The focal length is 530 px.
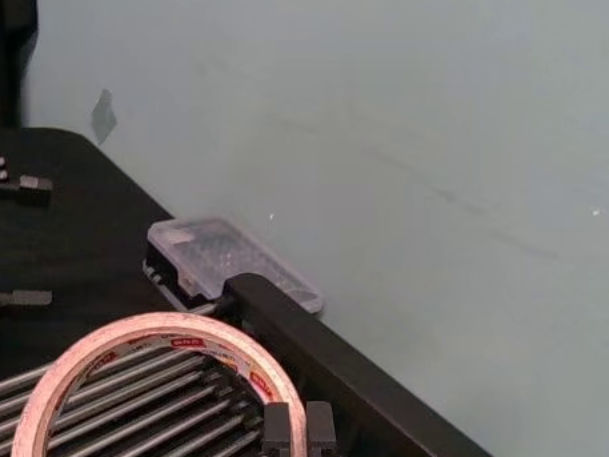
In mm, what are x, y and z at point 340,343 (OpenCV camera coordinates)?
(23, 73, 332)

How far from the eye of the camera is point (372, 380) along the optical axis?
311 mm

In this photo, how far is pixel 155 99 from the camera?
598 mm

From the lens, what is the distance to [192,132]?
55.8 centimetres

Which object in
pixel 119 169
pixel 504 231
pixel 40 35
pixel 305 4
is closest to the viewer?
pixel 504 231

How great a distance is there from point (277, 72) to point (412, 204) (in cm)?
16.9

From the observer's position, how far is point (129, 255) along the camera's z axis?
0.511 meters

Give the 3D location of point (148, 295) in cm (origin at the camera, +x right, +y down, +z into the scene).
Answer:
(-14.0, 6.0, 46.3)

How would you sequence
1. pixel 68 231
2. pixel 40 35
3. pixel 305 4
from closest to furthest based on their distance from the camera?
1. pixel 305 4
2. pixel 68 231
3. pixel 40 35

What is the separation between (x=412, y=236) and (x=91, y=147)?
0.508 meters

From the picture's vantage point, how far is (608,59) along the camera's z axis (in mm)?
284

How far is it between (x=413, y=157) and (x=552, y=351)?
15.5cm

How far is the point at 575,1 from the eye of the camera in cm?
29.1

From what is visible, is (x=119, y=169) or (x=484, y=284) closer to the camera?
(x=484, y=284)

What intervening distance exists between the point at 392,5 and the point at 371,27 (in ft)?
0.070

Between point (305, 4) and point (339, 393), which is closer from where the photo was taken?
point (339, 393)

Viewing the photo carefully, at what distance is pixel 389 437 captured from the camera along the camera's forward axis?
0.952 ft

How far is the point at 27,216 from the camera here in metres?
0.526

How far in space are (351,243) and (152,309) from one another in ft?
0.592

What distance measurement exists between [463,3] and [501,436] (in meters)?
0.286

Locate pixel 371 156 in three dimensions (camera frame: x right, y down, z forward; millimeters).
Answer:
(49, -54, 400)

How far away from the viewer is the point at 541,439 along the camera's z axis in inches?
13.39

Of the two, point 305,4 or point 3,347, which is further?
point 305,4
